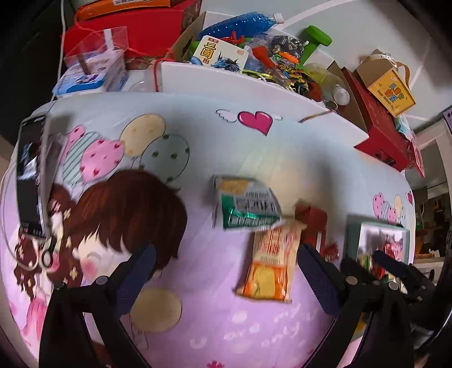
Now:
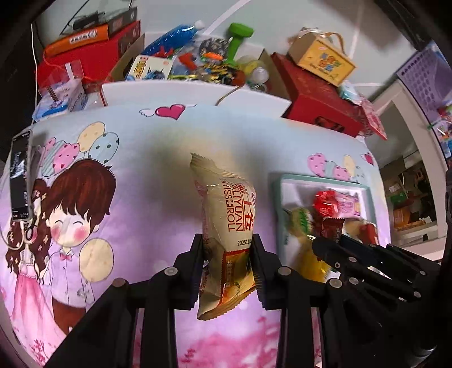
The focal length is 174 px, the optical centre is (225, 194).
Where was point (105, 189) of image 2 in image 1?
[171, 223]
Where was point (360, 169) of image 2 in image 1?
[404, 209]
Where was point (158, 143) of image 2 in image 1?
[245, 166]
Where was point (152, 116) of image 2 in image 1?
[234, 123]
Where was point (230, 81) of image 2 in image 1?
[306, 92]
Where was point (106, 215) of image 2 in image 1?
[173, 258]
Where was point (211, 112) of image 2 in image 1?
[300, 133]
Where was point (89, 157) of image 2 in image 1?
[141, 168]
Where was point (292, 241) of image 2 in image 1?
hidden
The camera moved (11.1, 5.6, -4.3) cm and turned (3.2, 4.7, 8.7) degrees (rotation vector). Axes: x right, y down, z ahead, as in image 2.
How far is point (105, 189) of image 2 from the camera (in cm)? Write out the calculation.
Same point in image 1: (171, 223)
Lens distortion: too large to triangulate
Depth: about 21.3 cm
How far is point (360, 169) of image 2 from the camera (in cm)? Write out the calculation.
Same point in image 1: (404, 209)
Lens distortion: too large to triangulate
Depth: about 37.8 cm
